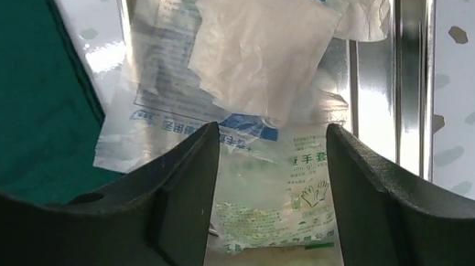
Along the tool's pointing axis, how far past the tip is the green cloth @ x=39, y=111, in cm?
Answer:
6.1 cm
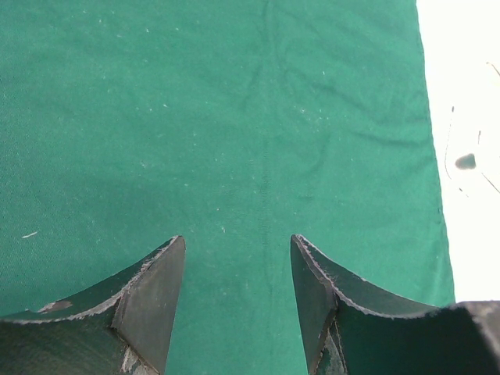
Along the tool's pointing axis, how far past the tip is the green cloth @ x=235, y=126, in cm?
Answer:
14.3 cm
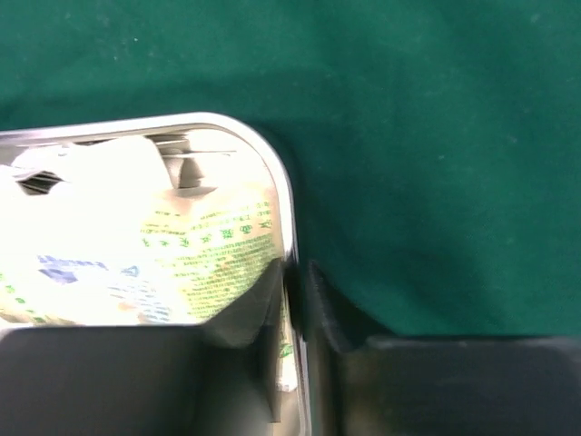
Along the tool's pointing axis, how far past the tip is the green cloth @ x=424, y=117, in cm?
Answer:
3.7 cm
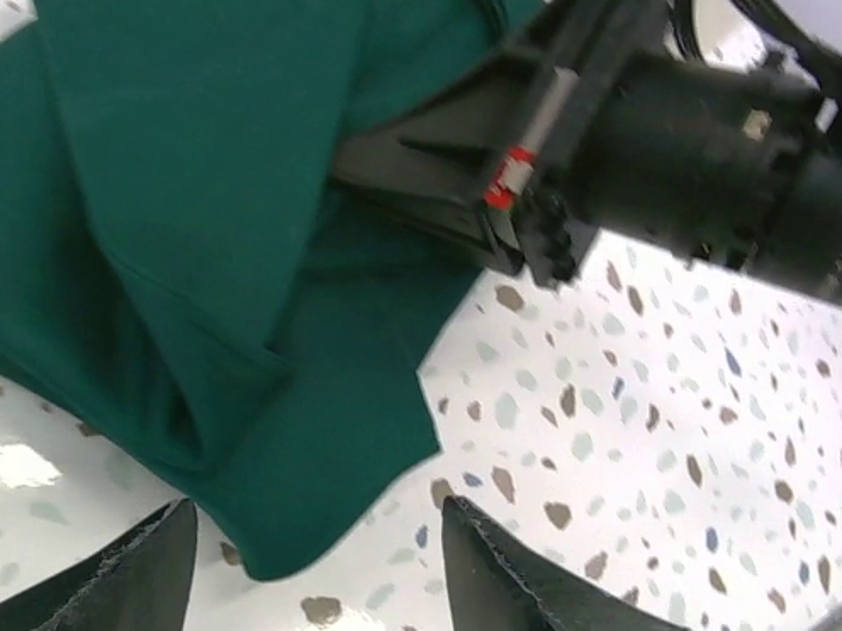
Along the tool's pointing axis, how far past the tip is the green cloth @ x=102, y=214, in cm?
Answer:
7.9 cm
